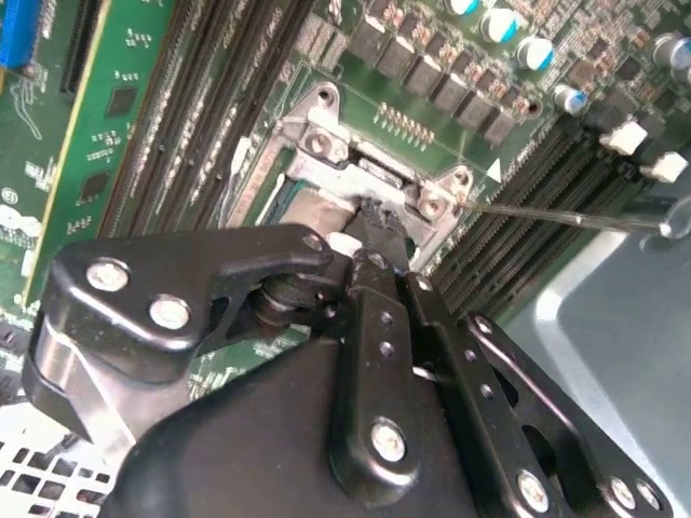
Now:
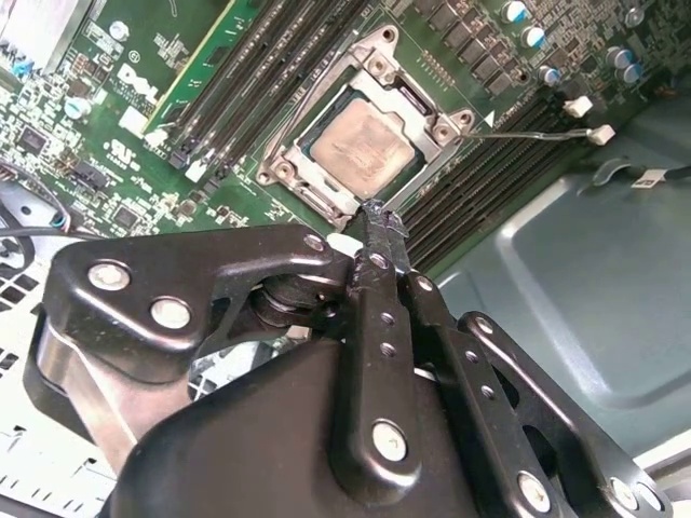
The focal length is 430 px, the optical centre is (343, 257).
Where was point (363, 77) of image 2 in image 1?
[302, 161]
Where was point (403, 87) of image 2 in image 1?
[363, 160]
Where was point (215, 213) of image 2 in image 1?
hidden
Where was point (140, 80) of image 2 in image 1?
[28, 220]
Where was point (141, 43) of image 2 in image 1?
[12, 178]
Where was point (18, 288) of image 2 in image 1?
out of view
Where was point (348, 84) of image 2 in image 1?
[285, 174]
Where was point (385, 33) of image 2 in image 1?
[322, 95]
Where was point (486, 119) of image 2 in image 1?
[490, 173]
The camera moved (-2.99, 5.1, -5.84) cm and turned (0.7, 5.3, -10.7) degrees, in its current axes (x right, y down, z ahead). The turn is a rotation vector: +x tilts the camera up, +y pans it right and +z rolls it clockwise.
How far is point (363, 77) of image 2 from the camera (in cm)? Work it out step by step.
Match in image 1: (302, 161)
Lens distortion: small
Corrected for the turn = (302, 161) rotated by (-0.7, -5.3, 10.7) degrees = (280, 156)
Parallax in x = 280 - 363 = -83 px
Pixels from centre = 280 - 343 = -63 px
Depth = (focal length * move right - pixels from centre * move ahead) / parallax = (430 * (-2.99) - (-63) * (-5.84)) / (-83) = (-1285.7 - 367.92) / (-83) = -1653.62 / (-83) = 19.9 cm
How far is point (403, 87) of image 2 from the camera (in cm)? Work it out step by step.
Match in image 1: (363, 160)
Lens distortion: small
Corrected for the turn = (363, 160) rotated by (-0.7, -5.3, 10.7) degrees = (341, 167)
Parallax in y = 167 - 87 = 80 px
Pixels from centre = 167 - 257 = -90 px
Depth = (focal length * move down - pixels from centre * move ahead) / parallax = (430 * 5.1 - (-90) * (-5.84)) / 80 = (2193 - 525.6) / 80 = 1667.4 / 80 = 20.8 cm
